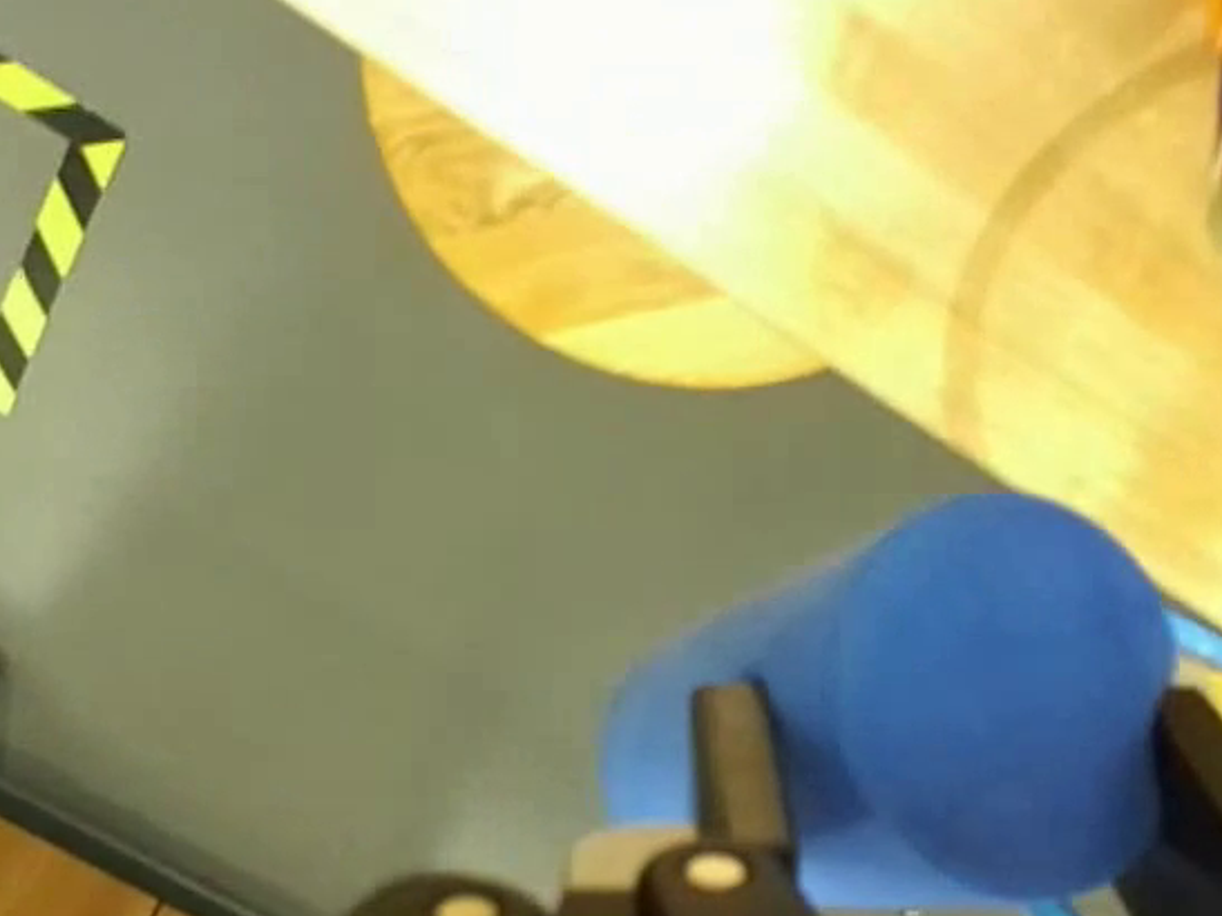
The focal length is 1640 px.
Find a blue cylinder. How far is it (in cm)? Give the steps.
Pixel: (997, 689)
Edge pixels: (877, 909), (899, 521)
Apparent size = √((899 − 877)² + (909 − 521)²) = 389 px
Physical size ≈ 3.8 cm
Depth = focal length × physical size / apparent size = 1640 × 3.8 / 389 = 16.0 cm
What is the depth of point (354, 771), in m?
2.340
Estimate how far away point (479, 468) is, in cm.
190.4
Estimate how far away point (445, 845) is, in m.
2.422
